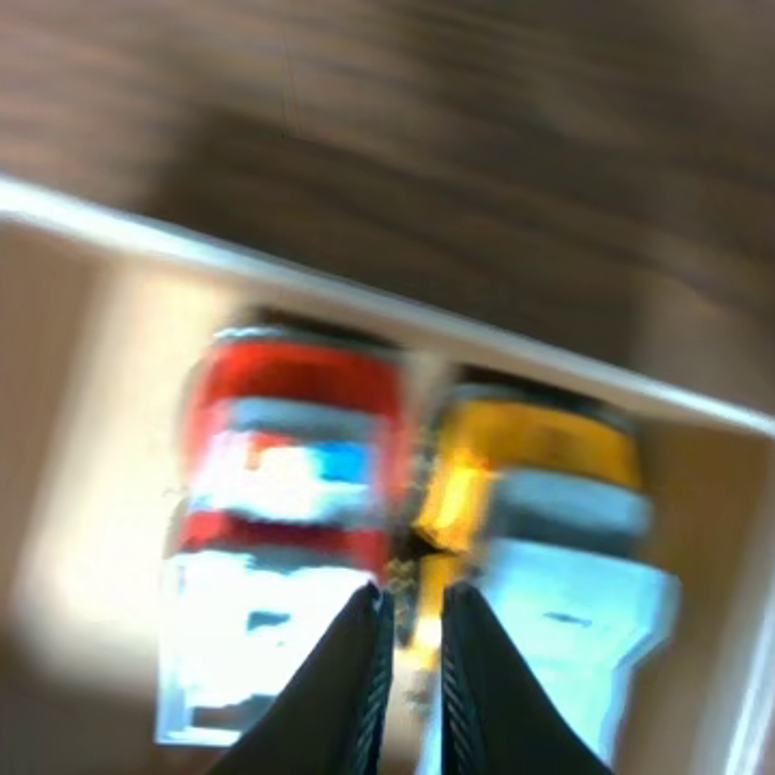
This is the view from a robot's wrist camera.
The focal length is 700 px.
[request] how far ahead of the gripper tips is the yellow-and-pale-blue toy car at pixel <560, 509> along its axis
(in mm)
[reply] about 67 millimeters
[request] How far across, left or right, is the yellow-and-pale-blue toy car at pixel <560, 509> from the jaws? (in mm)
[reply] right by 35 millimeters
[request] Which direction and how far sideways to align the fingertips with the red toy car at pixel <296, 442>? (in mm)
[reply] left by 27 millimeters
[request] how far forward must the claw go to be level with the red toy car at pixel <296, 442>
(in mm)
[reply] about 69 millimeters
